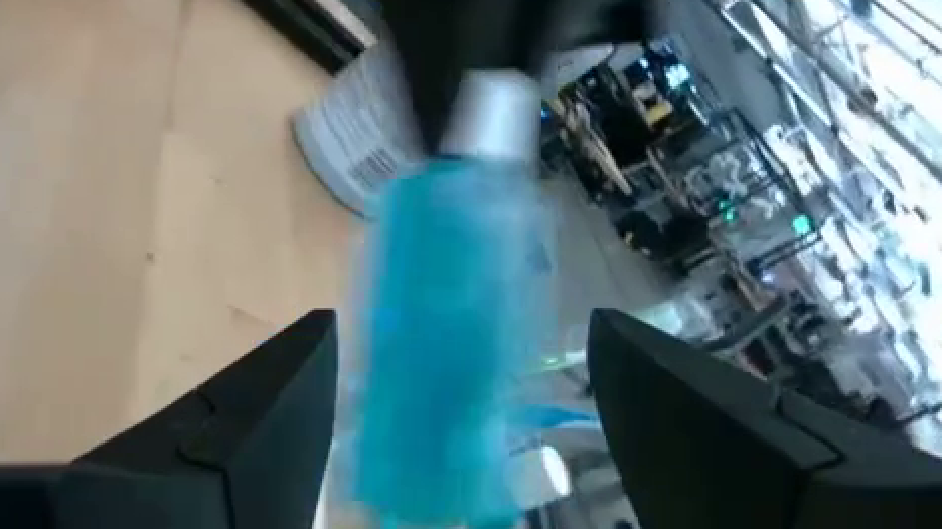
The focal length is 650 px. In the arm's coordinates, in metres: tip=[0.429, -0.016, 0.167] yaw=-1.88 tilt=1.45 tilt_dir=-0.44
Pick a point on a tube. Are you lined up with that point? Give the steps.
Tube: at (447, 340)
Where the gripper would land if lowered straight down: below the image
Gap right in the image ≈ 0.011 m
Gap up in the image ≈ 0.016 m
Image right, in the arm's axes = (cos(yaw), sin(yaw)) = (cos(-1.88), sin(-1.88)) = (-0.304, -0.953)
Image up, in the arm's axes = (-sin(yaw), cos(yaw)) = (0.953, -0.304)
Move = gap right * image right + gap up * image up = 0.011 * (-0.304, -0.953) + 0.016 * (0.953, -0.304) = (0.012, -0.015) m
Target = tip + move = (0.429, -0.016) + (0.012, -0.015) = (0.441, -0.031) m
Distance to move = sqrt(0.012^2 + (-0.015)^2) = 0.019 m
Lined up (within 0.02 m)? 0.019 < 0.02, so yes
